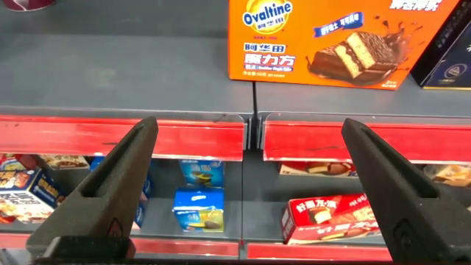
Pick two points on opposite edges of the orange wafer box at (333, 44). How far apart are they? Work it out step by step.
Real size ≈ 17.5 cm
Endpoints: (228, 44), (427, 44)
Apparent size = 427 - 228 = 199 px
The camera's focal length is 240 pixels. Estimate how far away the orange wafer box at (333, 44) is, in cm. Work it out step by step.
Distance from the camera = focal length * real size / apparent size = 240 * 17.5 / 199 = 21.1 cm
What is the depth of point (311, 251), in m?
0.546
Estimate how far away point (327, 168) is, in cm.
63.9
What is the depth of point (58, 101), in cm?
24.1
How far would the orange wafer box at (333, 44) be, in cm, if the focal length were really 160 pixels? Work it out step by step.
Distance from the camera = focal length * real size / apparent size = 160 * 17.5 / 199 = 14.1 cm
